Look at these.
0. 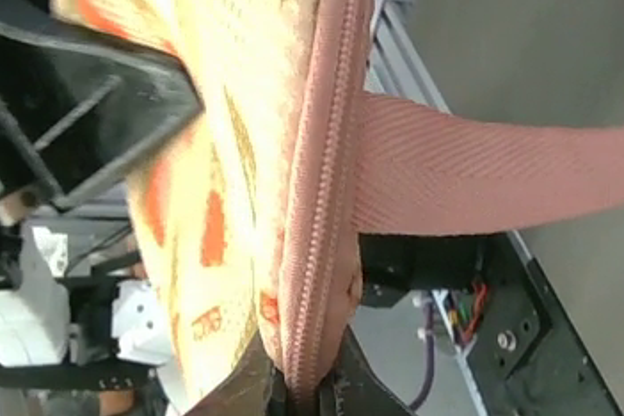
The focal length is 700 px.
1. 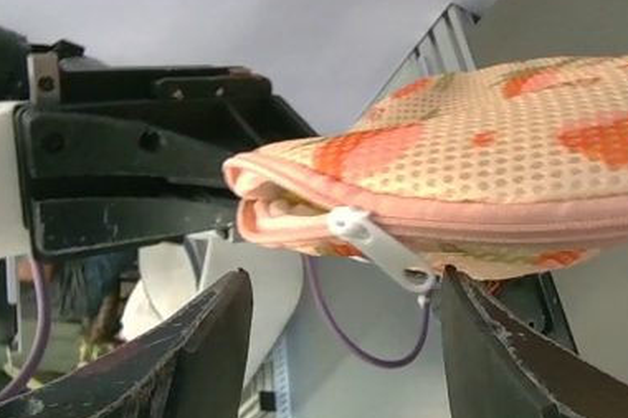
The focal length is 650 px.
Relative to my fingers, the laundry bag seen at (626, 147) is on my right.
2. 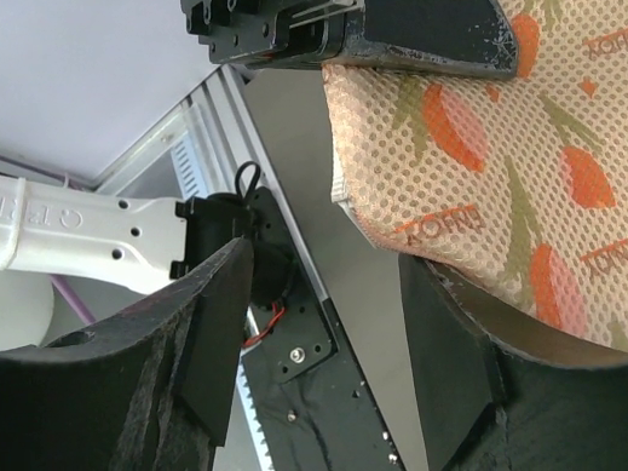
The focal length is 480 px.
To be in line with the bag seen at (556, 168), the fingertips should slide 7.1 cm right.
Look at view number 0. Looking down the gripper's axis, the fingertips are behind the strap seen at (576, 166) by 0.8 cm.
